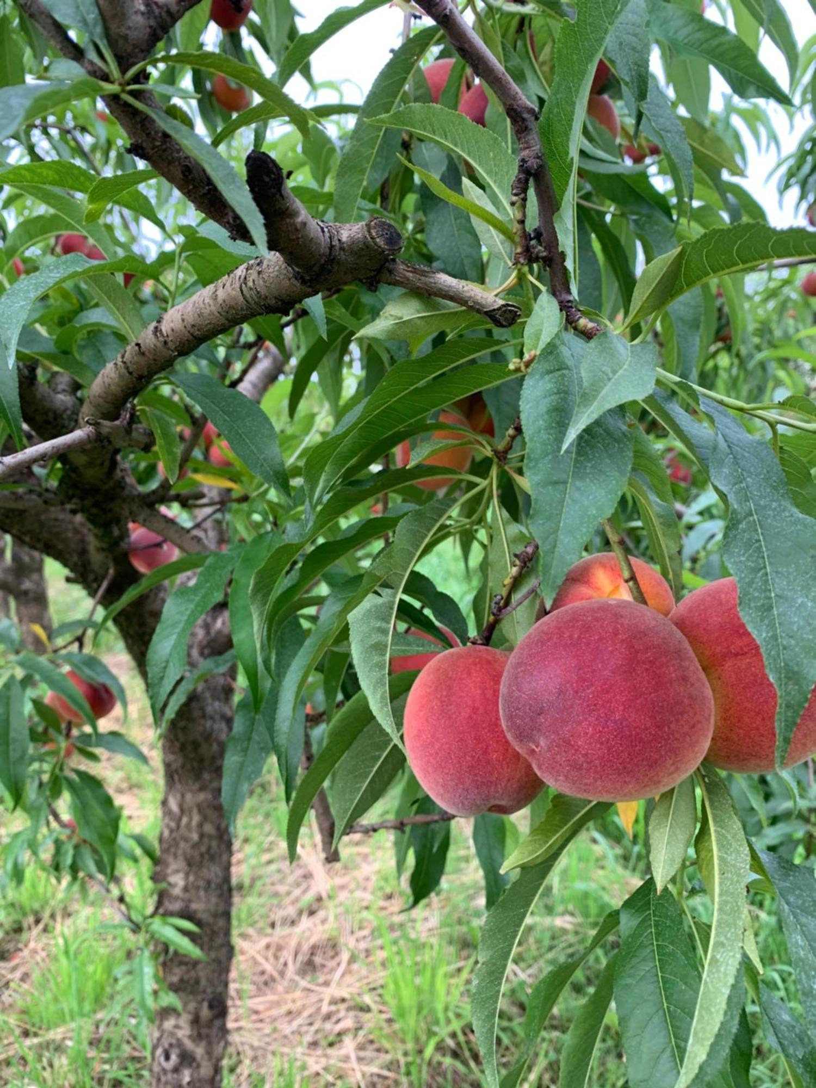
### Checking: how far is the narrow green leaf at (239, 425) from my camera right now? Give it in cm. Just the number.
53.9

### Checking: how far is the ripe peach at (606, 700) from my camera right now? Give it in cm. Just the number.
41.1

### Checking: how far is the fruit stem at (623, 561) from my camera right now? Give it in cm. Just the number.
45.7

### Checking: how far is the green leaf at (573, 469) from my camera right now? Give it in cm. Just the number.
36.7

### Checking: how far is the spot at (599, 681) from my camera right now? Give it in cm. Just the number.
41.1

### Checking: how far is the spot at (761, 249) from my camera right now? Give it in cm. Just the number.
37.4

